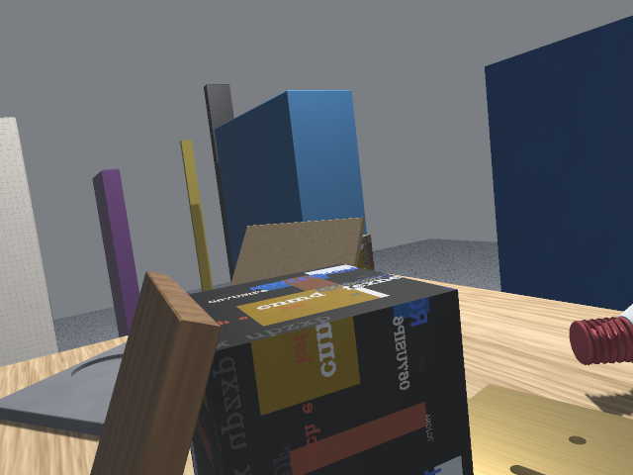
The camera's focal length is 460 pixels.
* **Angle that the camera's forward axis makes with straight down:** 84 degrees
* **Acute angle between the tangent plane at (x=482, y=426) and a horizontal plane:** 0 degrees
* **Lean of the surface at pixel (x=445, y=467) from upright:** 0 degrees
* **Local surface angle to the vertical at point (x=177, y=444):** 0 degrees
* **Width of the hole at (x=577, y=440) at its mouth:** 7 mm
